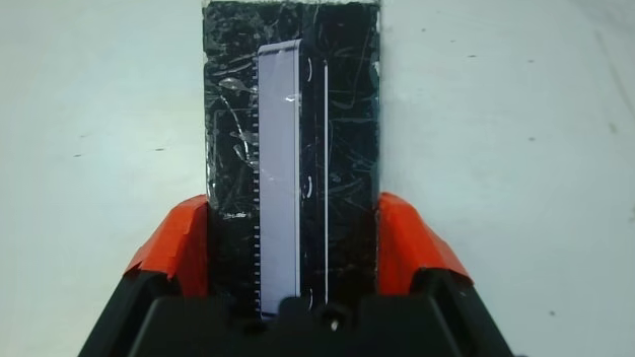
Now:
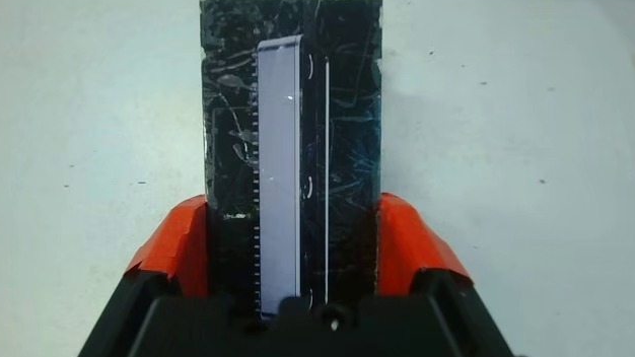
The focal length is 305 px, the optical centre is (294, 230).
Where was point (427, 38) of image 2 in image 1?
[406, 41]
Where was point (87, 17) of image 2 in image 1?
[98, 24]
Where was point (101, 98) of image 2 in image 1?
[118, 95]
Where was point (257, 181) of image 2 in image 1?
moved
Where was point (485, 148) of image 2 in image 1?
[463, 130]
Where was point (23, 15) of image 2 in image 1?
[33, 22]
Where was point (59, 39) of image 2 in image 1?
[71, 43]
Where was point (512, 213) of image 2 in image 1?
[490, 181]
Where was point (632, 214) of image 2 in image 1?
[588, 178]
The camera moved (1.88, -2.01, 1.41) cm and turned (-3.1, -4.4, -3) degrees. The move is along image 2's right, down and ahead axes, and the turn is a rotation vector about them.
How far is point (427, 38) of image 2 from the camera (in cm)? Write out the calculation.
Match in image 1: (406, 41)
Lens distortion: small
Without the rotation = (406, 41) rotated by (3.1, 4.4, 3) degrees = (449, 18)
Shift in x = 449 − 427 = 22 px
Pixels from centre = 449 − 294 = 155 px
Depth = (focal length × move right − pixels from centre × move ahead) / shift = (305 × 1.88 − 155 × 1.41) / 22 = (573.4 − 218.55) / 22 = 354.85 / 22 = 16.1 cm
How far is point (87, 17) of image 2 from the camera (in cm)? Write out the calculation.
Match in image 1: (98, 24)
Lens distortion: small
Without the rotation = (98, 24) rotated by (3.1, 4.4, 3) degrees = (134, -1)
Shift in x = 134 − 87 = 47 px
Pixels from centre = 134 − 294 = -160 px
Depth = (focal length × move right − pixels from centre × move ahead) / shift = (305 × 1.88 − (-160) × 1.41) / 47 = (573.4 − (-225.6)) / 47 = 799 / 47 = 17.0 cm
